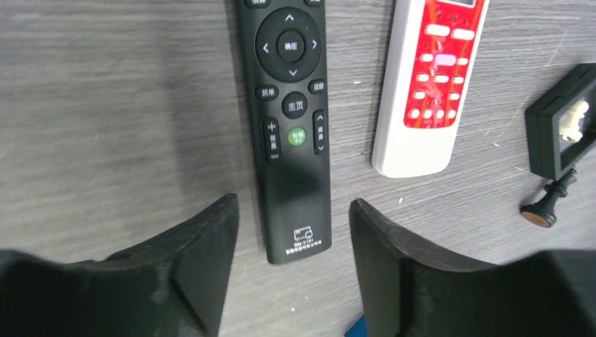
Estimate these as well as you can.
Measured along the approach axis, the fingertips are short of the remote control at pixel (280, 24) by 4 centimetres.
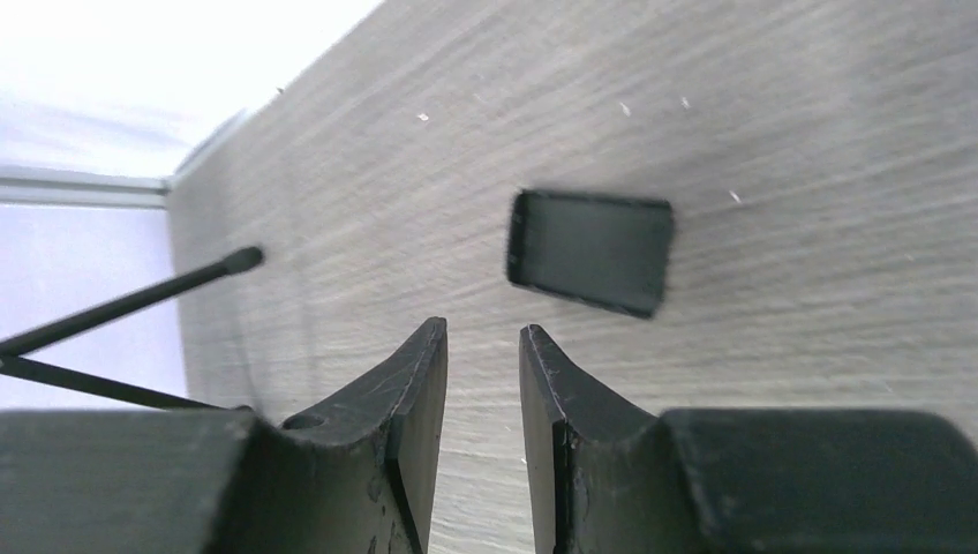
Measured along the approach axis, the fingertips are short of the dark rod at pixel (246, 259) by 16 centimetres.
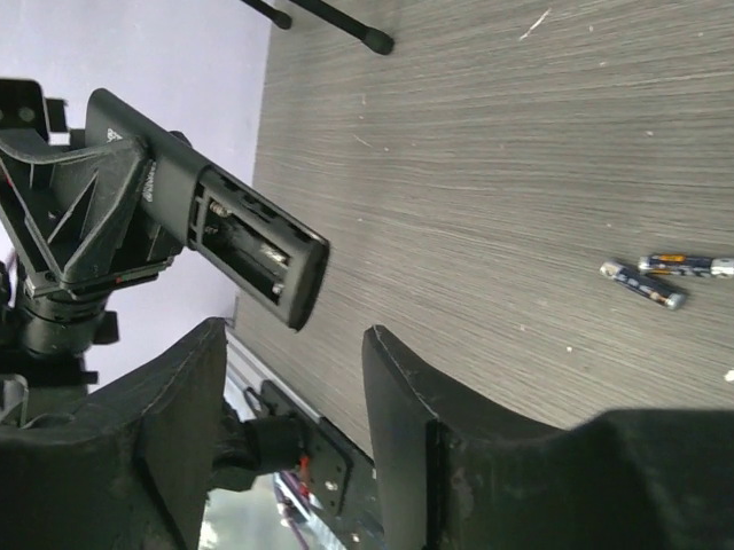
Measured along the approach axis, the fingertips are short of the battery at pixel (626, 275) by 9 centimetres.
